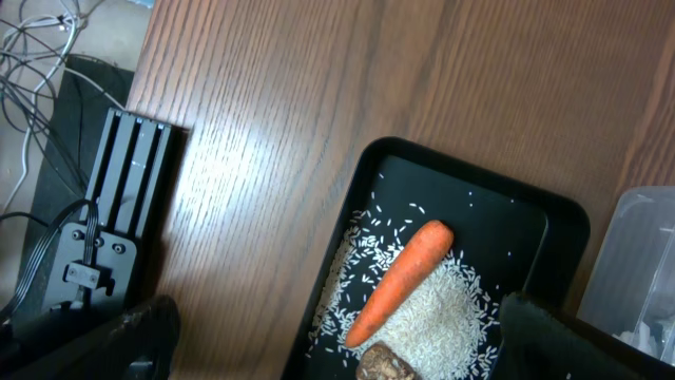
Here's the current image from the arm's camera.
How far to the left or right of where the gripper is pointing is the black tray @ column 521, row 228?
right: 15.9 centimetres
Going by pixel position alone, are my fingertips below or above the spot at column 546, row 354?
above
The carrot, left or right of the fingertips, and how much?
right: 6.3 centimetres
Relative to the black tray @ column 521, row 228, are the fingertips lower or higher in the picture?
lower
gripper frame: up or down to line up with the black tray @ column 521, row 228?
down
